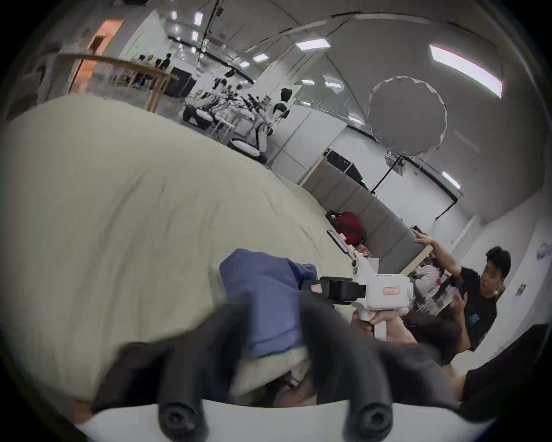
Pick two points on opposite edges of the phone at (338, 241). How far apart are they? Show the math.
Actual span: about 16.3 cm
Edge pixels: (329, 230), (348, 253)
Span in pixels = sqrt((348 - 329)^2 + (253 - 230)^2) = 30 px
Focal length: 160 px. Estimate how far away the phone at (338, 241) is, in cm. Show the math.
Distance from the camera = focal length * actual span / span in pixels = 160 * 16.3 / 30 = 86.9 cm
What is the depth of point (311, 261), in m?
0.472
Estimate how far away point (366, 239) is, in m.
0.932
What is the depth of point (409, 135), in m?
1.023
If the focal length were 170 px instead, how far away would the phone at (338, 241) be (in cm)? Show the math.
Distance from the camera = focal length * actual span / span in pixels = 170 * 16.3 / 30 = 92.4 cm
